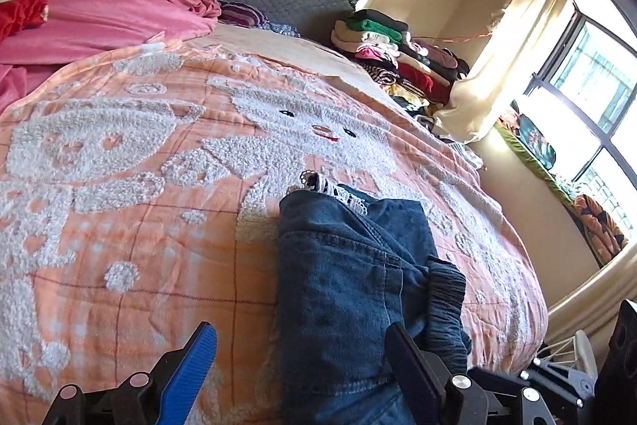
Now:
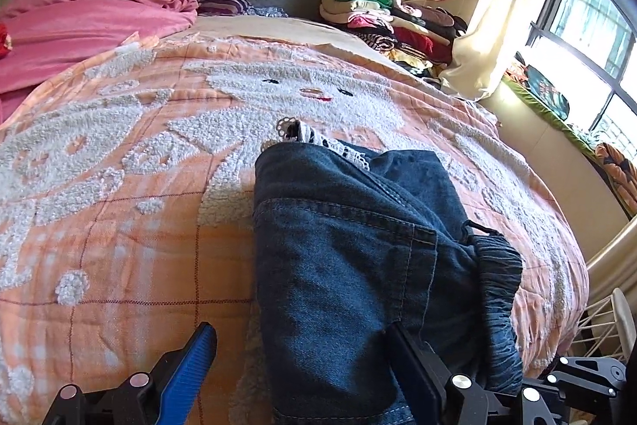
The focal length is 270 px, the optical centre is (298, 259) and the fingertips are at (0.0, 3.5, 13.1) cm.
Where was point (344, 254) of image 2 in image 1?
[340, 270]
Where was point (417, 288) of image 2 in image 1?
[392, 293]
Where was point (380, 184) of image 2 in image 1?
[368, 227]
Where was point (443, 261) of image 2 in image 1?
[405, 278]
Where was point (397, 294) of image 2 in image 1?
[379, 297]
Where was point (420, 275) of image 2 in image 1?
[393, 284]
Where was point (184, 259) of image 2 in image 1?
[225, 266]
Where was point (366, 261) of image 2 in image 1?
[356, 274]
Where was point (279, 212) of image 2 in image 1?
[296, 240]
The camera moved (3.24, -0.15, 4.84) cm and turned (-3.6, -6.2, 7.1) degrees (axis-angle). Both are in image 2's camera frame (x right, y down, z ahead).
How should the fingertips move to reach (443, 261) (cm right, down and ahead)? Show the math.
In image 1: (405, 278)
Lens distortion: too large to triangulate
Estimated depth: about 11.9 cm
Right of the camera: about 7.1 cm
Down from the camera: about 0.1 cm
From the fingertips = (right, down, depth) - fingertips = (7.1, 0.1, 11.9) - (0.0, 3.5, 13.1) = (7.1, -3.4, -1.2) cm
Between the fingers? no
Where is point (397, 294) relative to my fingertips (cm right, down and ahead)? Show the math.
In image 1: (379, 297)
Lens distortion: too large to triangulate
Estimated depth: about 11.3 cm
Right of the camera: about 4.4 cm
Down from the camera: about 1.6 cm
From the fingertips = (right, down, depth) - fingertips = (4.4, 1.6, 11.3) - (0.0, 3.5, 13.1) = (4.4, -1.9, -1.8) cm
Between the fingers? no
